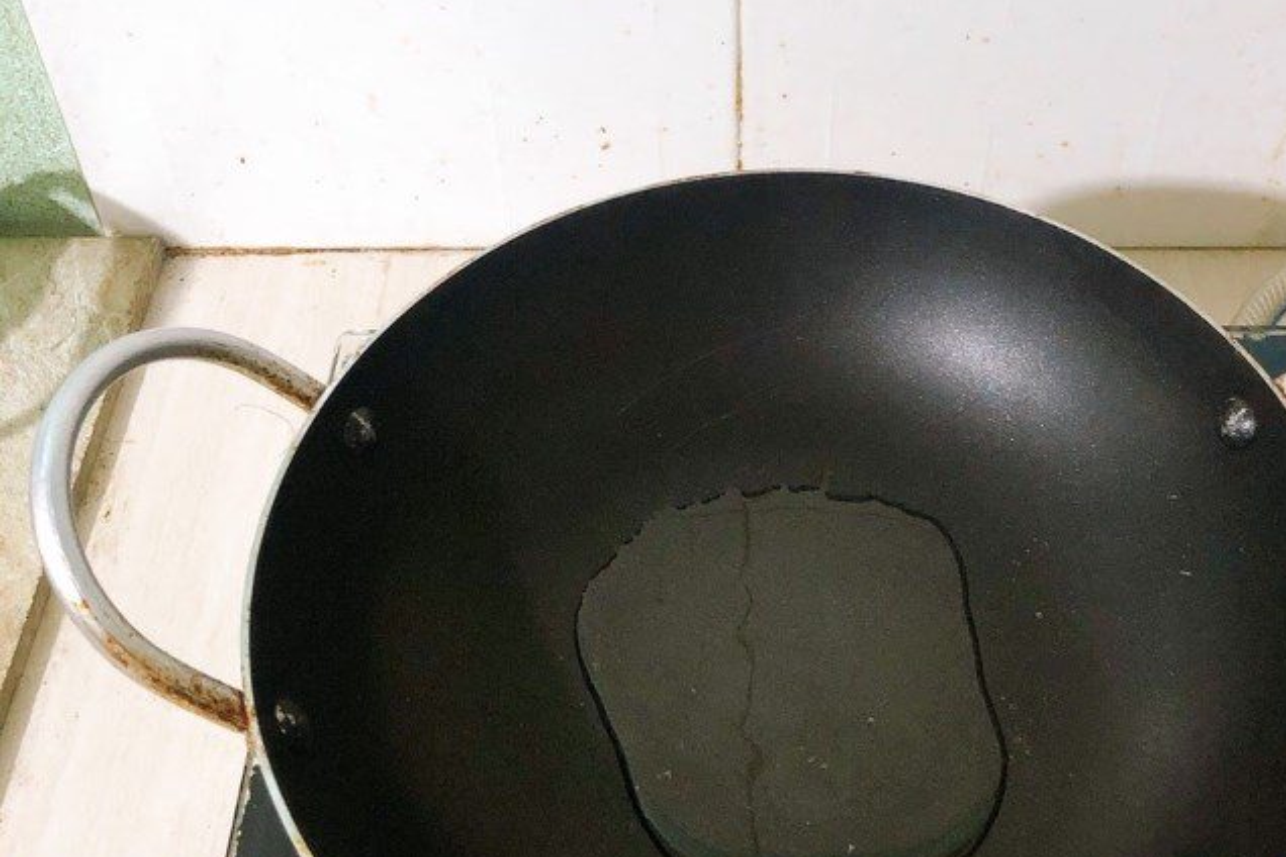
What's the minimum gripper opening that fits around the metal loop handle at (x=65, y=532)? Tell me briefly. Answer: Close to 9.1 cm.
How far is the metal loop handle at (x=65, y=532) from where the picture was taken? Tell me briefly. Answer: Roughly 62.5 cm.
